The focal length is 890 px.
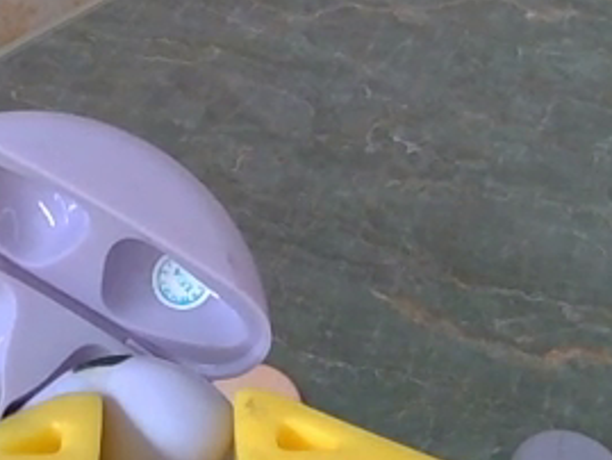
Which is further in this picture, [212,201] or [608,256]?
[608,256]

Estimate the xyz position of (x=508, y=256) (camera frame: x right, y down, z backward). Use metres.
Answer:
(0.111, 0.013, -0.525)

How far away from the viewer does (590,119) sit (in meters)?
0.593

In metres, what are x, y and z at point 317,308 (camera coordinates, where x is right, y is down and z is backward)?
(0.005, 0.042, -0.508)

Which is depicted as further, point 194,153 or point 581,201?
point 194,153

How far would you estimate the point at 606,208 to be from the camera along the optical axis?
0.544 m

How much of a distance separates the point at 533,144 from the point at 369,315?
16.6 centimetres

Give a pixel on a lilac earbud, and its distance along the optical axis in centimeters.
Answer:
(183,401), 9.1 centimeters

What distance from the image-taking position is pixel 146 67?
65.7 centimetres

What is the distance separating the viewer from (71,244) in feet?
0.346

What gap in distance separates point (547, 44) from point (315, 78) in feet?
0.538

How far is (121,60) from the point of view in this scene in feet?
2.184

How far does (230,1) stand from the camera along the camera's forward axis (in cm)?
70.7

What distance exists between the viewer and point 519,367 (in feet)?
1.571

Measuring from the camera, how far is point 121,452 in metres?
0.091

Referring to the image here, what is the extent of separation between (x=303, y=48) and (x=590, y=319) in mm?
282

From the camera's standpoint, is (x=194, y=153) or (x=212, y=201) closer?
(x=212, y=201)

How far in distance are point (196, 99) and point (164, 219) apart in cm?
53.9
